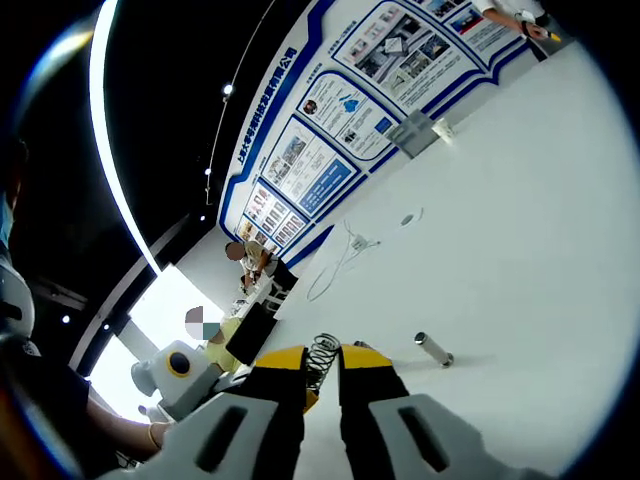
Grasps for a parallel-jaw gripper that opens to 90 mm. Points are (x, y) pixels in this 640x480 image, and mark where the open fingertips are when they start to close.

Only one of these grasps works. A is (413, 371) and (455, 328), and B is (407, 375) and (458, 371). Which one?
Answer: A

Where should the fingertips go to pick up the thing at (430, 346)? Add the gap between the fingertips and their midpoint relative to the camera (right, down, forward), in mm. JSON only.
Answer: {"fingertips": [[413, 354], [460, 345]], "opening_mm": 53, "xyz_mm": [103, 96, 158]}

